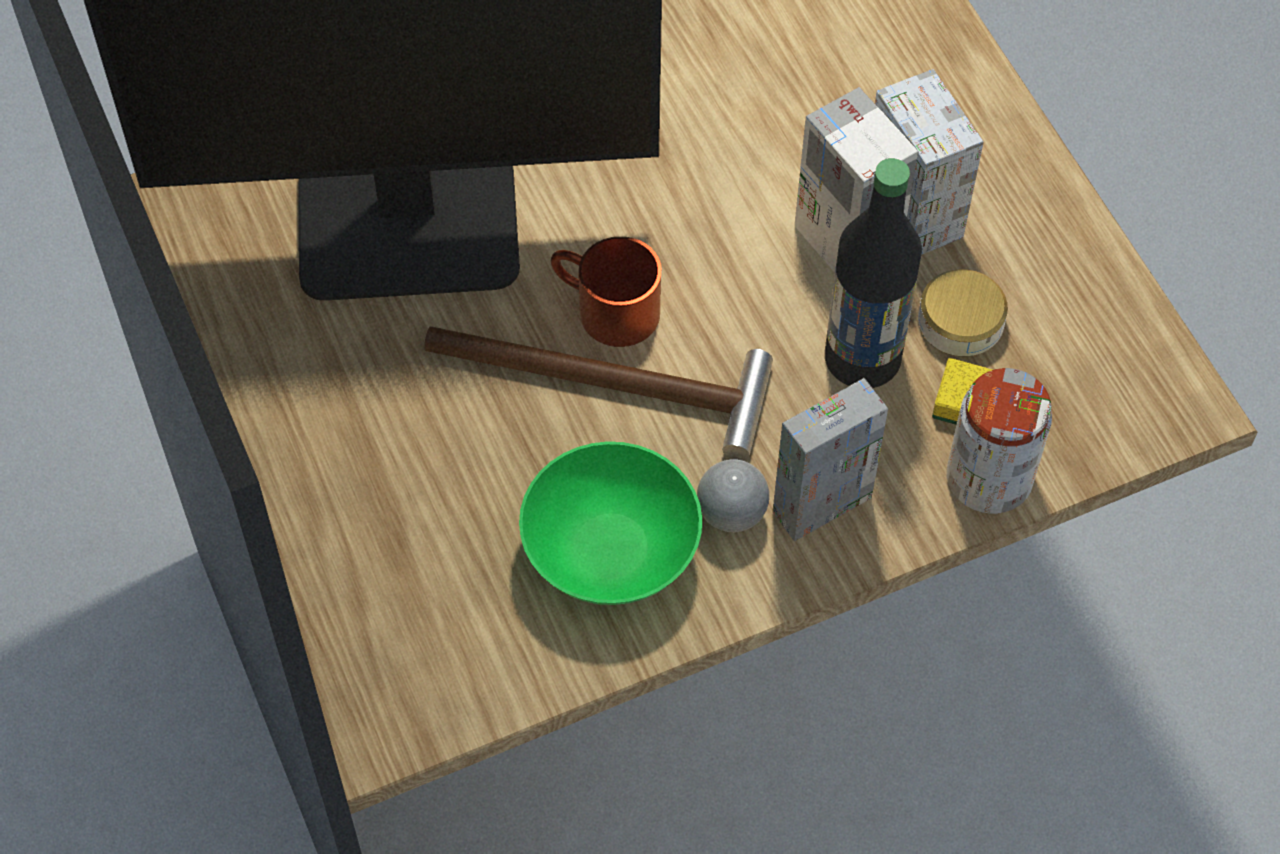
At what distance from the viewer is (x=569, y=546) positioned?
7.252 feet

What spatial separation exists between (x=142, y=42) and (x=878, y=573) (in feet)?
2.710

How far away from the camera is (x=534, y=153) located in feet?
7.559

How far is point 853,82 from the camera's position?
2.496m

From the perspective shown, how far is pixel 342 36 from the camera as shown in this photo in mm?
2133

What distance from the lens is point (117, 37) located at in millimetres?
2110

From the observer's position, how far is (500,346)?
2297mm

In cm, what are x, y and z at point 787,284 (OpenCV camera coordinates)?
(14.7, -14.2, 236.6)

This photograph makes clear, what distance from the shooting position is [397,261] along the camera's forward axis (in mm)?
2366

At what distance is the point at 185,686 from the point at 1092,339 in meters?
1.308

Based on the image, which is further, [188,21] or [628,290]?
[628,290]

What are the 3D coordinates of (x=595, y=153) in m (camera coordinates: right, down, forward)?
(-0.043, -0.267, 2.312)

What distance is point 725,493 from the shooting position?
217.2 cm

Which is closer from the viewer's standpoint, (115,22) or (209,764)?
(115,22)

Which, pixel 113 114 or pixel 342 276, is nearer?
pixel 342 276

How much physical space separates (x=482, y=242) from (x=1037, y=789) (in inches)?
42.74

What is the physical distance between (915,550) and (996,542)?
80 mm
